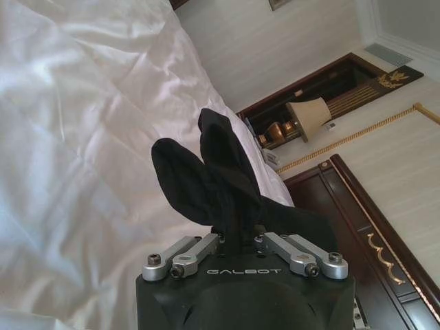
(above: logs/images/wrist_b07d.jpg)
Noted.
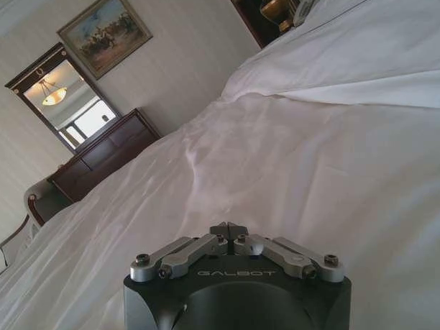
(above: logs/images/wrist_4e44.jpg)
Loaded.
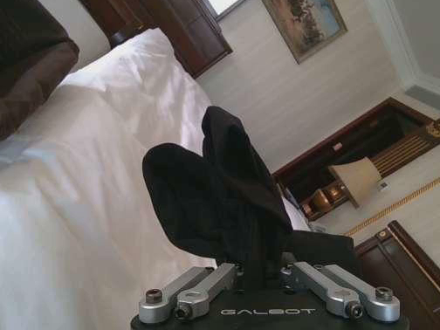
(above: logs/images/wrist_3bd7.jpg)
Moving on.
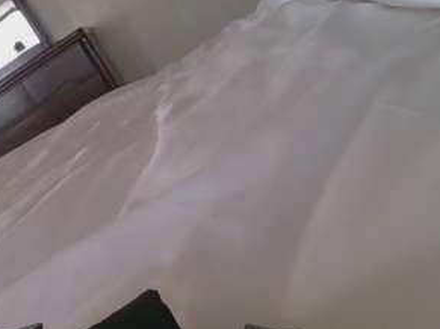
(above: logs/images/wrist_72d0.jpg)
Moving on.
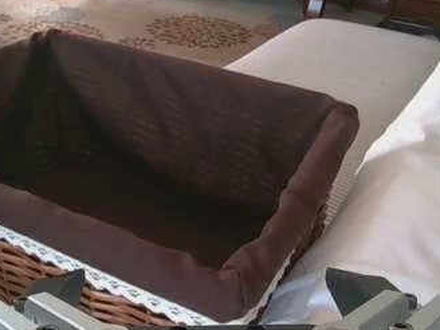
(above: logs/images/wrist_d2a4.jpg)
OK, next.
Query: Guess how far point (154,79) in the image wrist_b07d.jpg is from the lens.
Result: 66 centimetres
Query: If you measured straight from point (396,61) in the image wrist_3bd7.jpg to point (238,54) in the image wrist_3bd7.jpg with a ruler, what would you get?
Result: 172 centimetres
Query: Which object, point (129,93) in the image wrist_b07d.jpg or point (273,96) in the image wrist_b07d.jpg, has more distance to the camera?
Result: point (273,96) in the image wrist_b07d.jpg
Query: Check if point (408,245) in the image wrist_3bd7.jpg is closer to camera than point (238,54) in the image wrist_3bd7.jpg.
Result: yes
